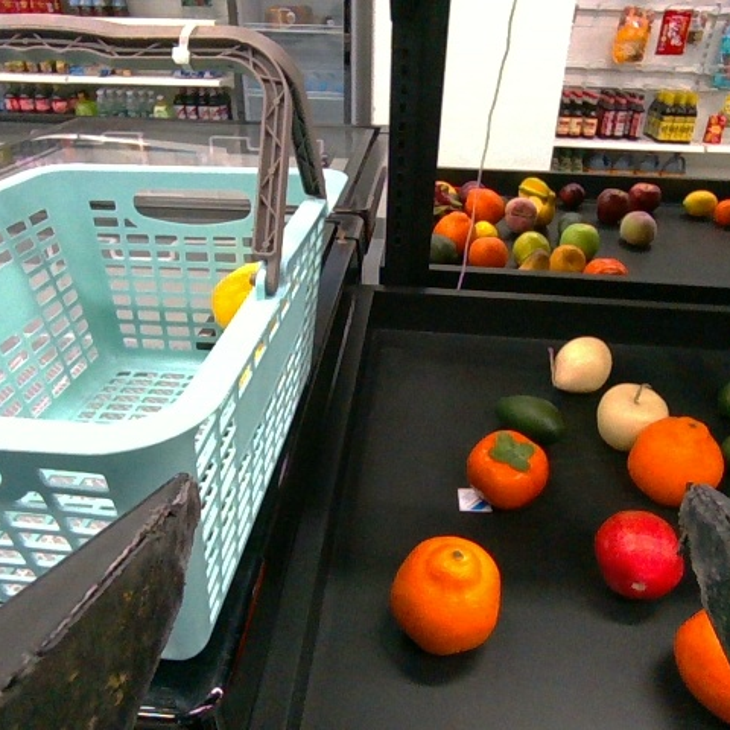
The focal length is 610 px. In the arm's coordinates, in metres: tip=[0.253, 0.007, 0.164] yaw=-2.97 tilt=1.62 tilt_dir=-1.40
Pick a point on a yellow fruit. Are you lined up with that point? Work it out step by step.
Yellow fruit: at (231, 289)
Spot straight below the gripper: below the picture
Offset right in the picture ≈ -0.133 m
Offset up in the picture ≈ 0.394 m
Picture right, in the arm's axes = (cos(yaw), sin(yaw)) = (cos(-2.97), sin(-2.97)) = (-0.985, -0.171)
Picture up, in the arm's axes = (-sin(yaw), cos(yaw)) = (0.171, -0.985)
Move = offset right * picture right + offset up * picture up = -0.133 * (-0.985, -0.171) + 0.394 * (0.171, -0.985) = (0.198, -0.365) m
Target = tip + move = (0.253, 0.007) + (0.198, -0.365) = (0.451, -0.358) m
Length of the move = sqrt(0.198^2 + (-0.365)^2) = 0.415 m
Lined up (within 0.02 m)? 0.415 >= 0.02, so no
